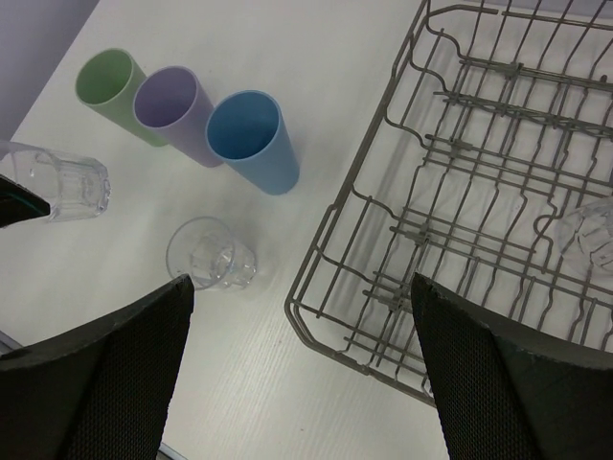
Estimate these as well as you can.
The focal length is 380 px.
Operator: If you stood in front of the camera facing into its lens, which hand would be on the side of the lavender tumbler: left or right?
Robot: right
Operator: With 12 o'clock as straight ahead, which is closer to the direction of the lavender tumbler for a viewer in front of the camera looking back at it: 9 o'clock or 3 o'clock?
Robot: 3 o'clock
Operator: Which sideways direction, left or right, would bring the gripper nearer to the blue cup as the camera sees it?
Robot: left
